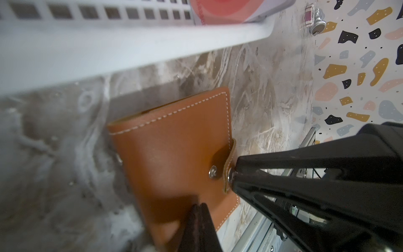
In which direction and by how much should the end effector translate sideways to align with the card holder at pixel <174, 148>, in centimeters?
left 1.3
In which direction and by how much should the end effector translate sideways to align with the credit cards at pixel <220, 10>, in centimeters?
right 1.4
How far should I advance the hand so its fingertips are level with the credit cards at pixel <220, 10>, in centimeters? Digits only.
4.6
